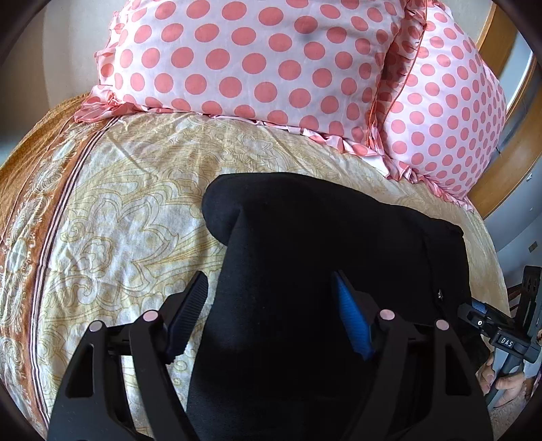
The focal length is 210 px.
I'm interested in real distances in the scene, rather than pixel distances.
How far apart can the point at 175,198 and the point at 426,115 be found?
419 millimetres

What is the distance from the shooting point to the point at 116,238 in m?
0.133

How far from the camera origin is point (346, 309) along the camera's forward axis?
0.296 feet

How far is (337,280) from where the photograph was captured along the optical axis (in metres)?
0.107

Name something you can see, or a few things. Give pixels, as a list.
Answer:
- black pants [305,237]
- wooden headboard [508,163]

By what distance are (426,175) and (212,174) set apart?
16.77 inches

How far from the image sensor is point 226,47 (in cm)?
18.2

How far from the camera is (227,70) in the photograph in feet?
0.667

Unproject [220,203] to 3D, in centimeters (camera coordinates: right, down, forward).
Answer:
(-3.5, -1.3, 14.4)

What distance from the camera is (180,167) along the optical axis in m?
0.187

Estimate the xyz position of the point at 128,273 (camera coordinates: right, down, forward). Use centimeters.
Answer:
(-10.2, 3.7, 12.3)

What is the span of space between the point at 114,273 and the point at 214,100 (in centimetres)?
23.0

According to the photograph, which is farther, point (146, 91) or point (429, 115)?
point (429, 115)

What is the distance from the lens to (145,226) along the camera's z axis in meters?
0.146

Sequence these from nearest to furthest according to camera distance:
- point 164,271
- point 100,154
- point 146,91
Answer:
1. point 164,271
2. point 100,154
3. point 146,91

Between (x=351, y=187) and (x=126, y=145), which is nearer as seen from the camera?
(x=126, y=145)

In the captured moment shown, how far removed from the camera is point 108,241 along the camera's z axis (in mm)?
129

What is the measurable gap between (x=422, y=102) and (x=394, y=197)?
0.204m
